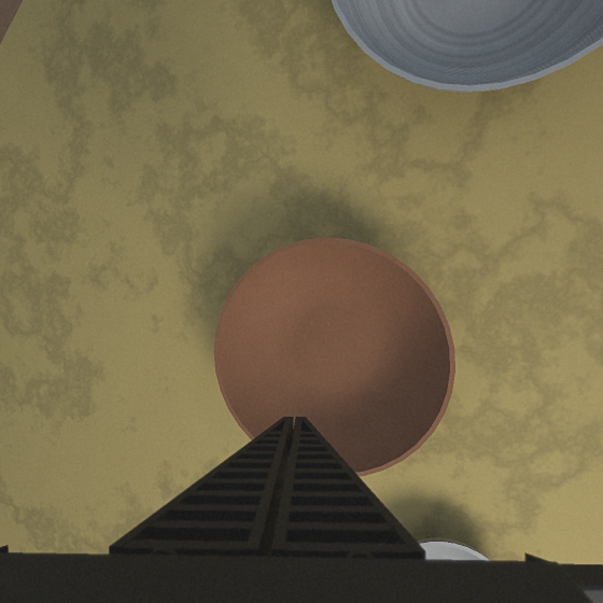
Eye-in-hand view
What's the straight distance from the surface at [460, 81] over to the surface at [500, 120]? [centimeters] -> about 4.1cm
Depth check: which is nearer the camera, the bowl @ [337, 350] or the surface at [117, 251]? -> the bowl @ [337, 350]
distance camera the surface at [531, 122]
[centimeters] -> about 24.1cm
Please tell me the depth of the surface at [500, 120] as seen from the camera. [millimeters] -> about 245mm
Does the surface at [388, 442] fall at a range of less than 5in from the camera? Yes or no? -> no
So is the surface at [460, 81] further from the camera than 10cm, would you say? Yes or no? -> yes
